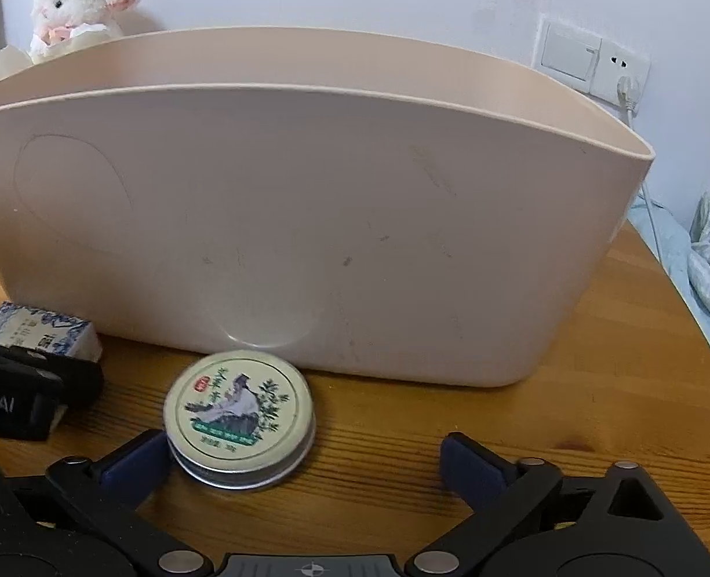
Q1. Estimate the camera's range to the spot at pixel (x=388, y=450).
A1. 15.8 centimetres

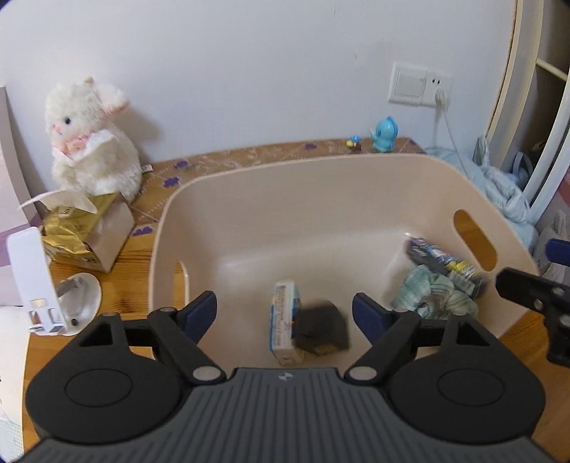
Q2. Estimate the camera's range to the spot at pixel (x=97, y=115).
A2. 29.4 centimetres

